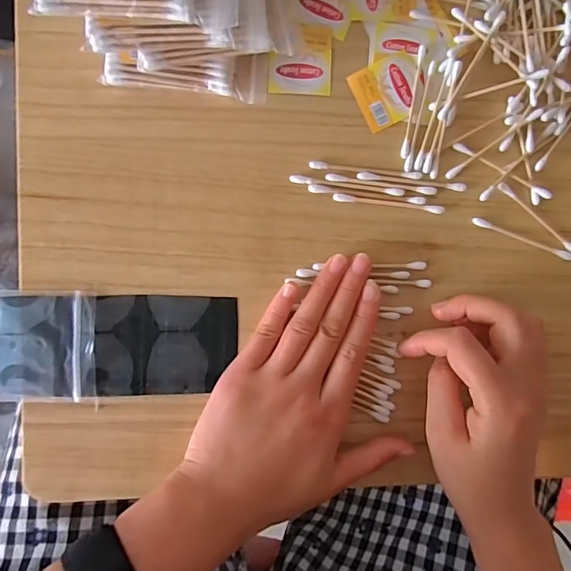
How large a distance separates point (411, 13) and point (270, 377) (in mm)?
240

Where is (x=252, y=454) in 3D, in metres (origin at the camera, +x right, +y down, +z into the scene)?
(-0.017, 0.093, 0.273)

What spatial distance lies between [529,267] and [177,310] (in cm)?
22.7

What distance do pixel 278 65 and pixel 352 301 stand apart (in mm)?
153

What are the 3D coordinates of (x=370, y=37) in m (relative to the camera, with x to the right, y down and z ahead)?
(0.053, -0.156, 0.276)

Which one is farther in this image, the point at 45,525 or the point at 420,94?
the point at 45,525

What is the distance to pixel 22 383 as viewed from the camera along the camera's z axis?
12.10 inches

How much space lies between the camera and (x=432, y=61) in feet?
0.904

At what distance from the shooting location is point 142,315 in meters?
0.301

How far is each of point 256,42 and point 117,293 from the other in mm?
169

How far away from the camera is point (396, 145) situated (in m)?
0.284

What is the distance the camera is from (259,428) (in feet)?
0.903

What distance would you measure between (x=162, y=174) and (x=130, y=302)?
0.266 ft

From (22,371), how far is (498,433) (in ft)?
0.909

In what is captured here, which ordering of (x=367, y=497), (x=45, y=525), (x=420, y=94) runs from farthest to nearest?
(x=367, y=497) → (x=45, y=525) → (x=420, y=94)

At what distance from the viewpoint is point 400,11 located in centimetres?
27.3

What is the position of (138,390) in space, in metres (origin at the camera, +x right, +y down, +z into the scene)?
(-0.088, 0.063, 0.305)

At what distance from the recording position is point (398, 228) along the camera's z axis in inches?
11.39

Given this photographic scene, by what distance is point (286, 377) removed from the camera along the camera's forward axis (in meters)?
0.280

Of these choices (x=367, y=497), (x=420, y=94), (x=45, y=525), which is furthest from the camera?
(x=367, y=497)

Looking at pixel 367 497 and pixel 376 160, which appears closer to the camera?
pixel 376 160

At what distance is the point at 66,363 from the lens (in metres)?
0.300
